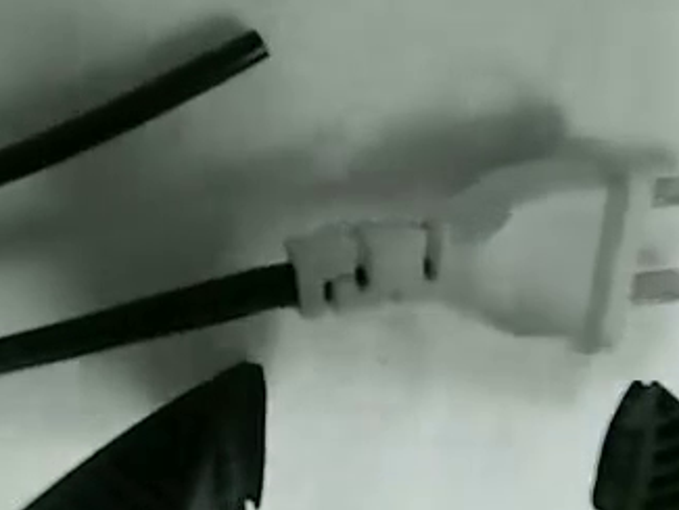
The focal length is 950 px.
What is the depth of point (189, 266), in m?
0.117
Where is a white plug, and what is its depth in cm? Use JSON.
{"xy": [537, 247], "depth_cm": 12.0}
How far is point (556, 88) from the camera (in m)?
0.116
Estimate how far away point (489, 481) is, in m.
0.136
